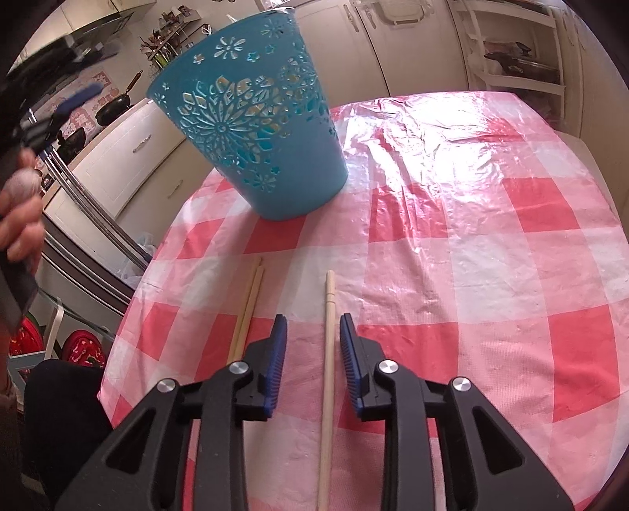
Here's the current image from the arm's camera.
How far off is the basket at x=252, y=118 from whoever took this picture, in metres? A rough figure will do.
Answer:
0.13 metres
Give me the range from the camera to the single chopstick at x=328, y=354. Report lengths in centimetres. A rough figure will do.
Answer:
12 centimetres
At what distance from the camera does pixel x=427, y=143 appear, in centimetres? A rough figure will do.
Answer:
20 centimetres
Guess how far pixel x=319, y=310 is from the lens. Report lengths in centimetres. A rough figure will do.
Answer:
14 centimetres
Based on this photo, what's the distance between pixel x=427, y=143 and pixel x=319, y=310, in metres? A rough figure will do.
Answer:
0.19 metres
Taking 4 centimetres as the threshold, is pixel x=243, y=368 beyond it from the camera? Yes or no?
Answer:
Yes
